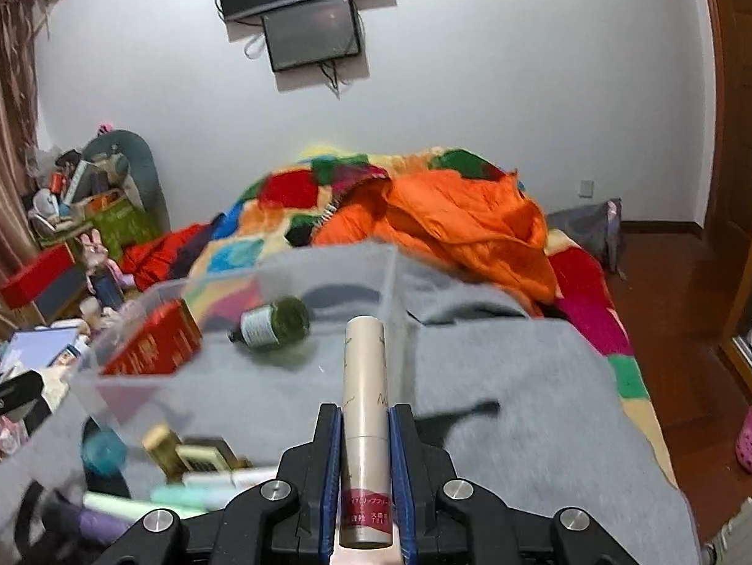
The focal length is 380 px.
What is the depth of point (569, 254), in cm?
66.1
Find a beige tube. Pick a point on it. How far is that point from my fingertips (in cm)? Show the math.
Where the fingertips would meet: pixel (363, 428), depth ≈ 12.9 cm
Beige tube: pixel (365, 474), depth ≈ 9.9 cm
Ahead = object depth − fingertip depth = 9.9 − 12.9 = -3.0 cm
Right of the fingertips ≈ 0.0 cm
Down from the fingertips ≈ 0.5 cm
Distance = √(ahead² + right² + down²) = √((-3.0)² + 0.0² + 0.5²) = 3.0 cm
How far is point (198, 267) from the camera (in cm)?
78.8
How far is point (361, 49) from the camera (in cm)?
131.0
